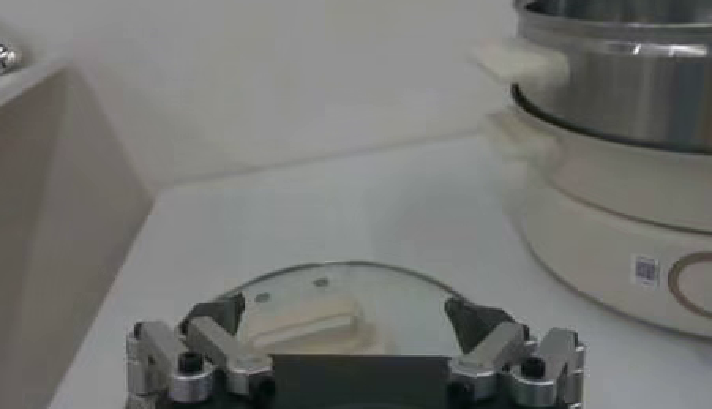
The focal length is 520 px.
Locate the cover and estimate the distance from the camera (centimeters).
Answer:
[326, 313], 36.4 centimeters

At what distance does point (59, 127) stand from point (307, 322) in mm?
506

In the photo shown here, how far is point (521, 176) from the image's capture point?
2.003 feet

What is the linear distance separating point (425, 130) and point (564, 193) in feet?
1.111

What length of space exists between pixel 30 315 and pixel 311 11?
64.1 centimetres

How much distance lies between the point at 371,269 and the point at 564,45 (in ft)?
0.817

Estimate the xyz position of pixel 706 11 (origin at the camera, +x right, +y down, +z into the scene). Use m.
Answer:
(0.316, -0.174, 0.480)

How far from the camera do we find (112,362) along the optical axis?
1.425ft

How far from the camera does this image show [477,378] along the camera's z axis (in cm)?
15.2

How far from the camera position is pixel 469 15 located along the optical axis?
0.648 metres

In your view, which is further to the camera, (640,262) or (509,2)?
(509,2)

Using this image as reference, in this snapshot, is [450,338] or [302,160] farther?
[302,160]

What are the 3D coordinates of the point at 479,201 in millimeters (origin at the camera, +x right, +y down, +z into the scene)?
(133, -4, 576)

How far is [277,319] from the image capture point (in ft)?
1.191

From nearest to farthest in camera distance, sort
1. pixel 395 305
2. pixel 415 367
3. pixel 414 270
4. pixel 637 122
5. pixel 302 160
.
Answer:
pixel 415 367 < pixel 637 122 < pixel 395 305 < pixel 414 270 < pixel 302 160

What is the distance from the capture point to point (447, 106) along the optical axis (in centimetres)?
70.3

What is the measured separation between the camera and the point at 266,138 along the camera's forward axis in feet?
2.298

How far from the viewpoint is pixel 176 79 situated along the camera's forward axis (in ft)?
2.132
